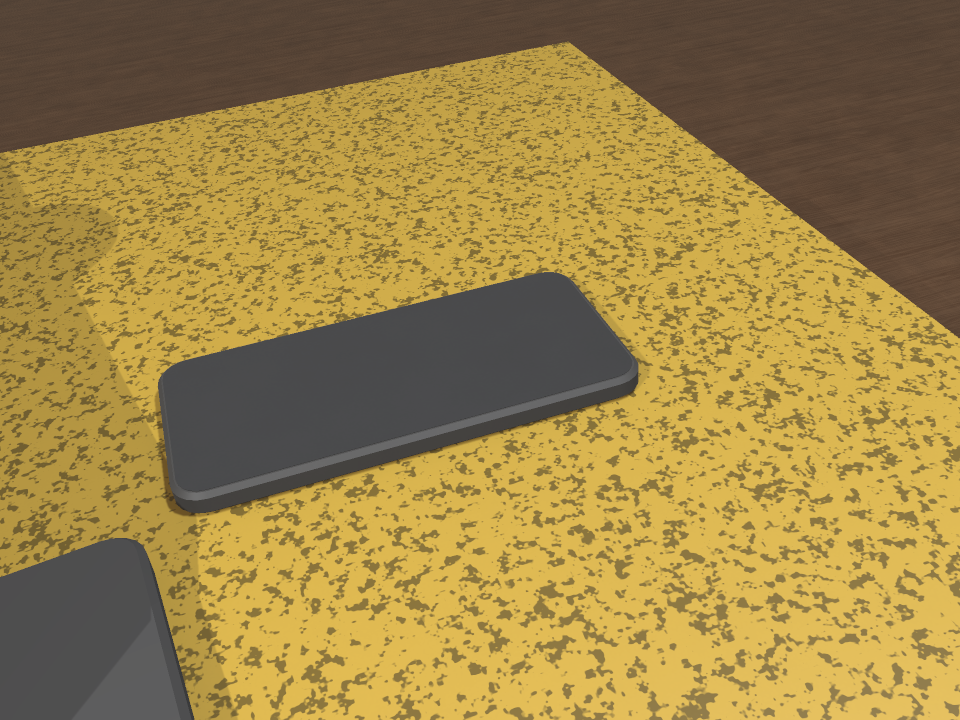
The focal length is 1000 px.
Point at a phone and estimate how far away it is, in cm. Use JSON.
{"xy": [384, 388], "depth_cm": 31.2}
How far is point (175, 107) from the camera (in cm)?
231.2
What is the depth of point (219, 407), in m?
0.311
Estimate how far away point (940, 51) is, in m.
2.230
